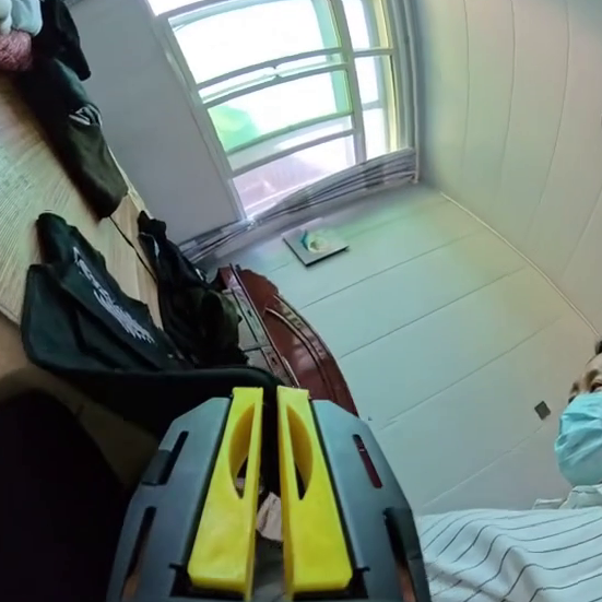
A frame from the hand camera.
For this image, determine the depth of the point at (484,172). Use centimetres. 278.5
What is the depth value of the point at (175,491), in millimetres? 63
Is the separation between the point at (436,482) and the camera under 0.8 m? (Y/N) N
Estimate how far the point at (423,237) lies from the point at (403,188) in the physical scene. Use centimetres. 97.3
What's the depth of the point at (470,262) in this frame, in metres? 2.771
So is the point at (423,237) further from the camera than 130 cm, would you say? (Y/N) Y
